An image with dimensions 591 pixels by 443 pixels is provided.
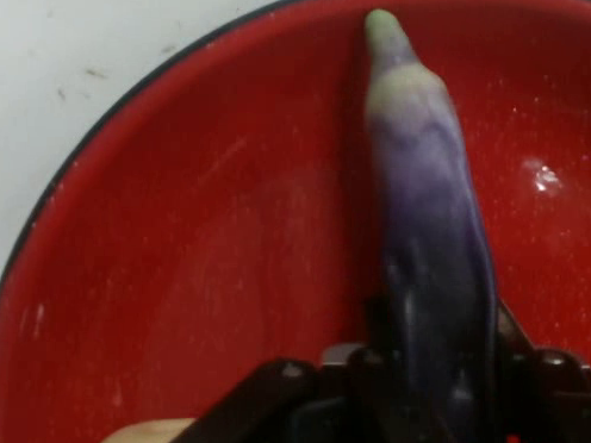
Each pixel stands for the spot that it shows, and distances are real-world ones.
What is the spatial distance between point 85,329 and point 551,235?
0.141 metres

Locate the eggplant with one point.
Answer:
(431, 222)

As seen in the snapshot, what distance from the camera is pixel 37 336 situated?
0.676 feet

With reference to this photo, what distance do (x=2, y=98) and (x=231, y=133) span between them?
8.7cm

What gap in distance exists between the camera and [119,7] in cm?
24.7

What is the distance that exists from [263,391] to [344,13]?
0.118m

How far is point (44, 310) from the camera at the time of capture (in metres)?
0.207

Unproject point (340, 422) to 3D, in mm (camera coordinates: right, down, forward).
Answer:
(8, 38, 137)

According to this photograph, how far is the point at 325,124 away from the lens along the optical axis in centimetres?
22.1

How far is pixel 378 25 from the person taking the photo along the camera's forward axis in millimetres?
194

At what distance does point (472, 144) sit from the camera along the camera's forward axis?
0.216 m

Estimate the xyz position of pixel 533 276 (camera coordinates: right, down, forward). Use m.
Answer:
(0.070, 0.016, 0.213)

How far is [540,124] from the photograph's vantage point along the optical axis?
210 mm

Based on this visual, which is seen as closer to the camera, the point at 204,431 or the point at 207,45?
the point at 204,431

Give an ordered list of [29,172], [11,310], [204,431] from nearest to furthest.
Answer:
[204,431] → [11,310] → [29,172]

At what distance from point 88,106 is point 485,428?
0.165 metres

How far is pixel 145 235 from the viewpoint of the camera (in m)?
0.223

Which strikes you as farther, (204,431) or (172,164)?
(172,164)
